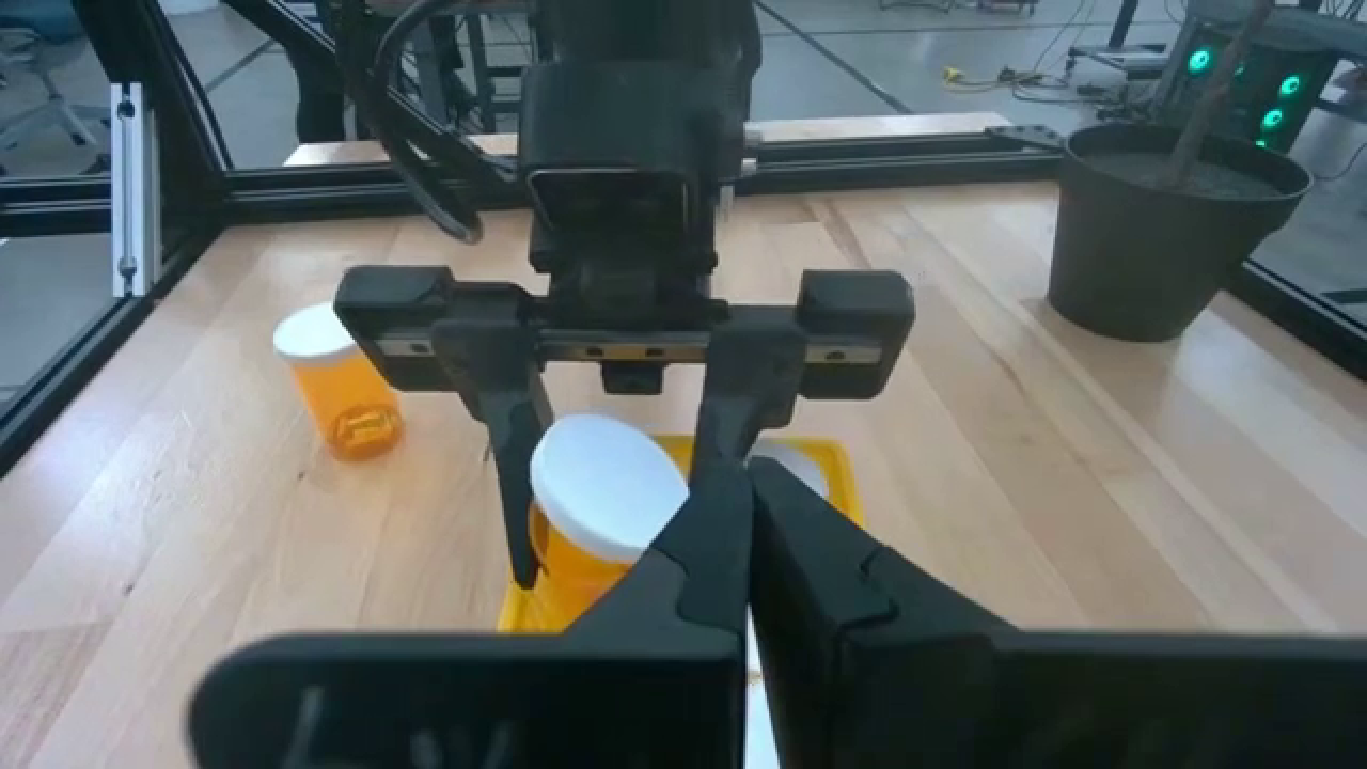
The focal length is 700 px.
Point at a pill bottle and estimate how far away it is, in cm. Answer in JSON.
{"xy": [344, 387], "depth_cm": 31.0}
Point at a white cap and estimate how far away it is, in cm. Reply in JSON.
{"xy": [609, 488], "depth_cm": 18.0}
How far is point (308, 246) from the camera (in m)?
0.52
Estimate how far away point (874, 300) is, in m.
0.22
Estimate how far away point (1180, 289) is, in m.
0.39
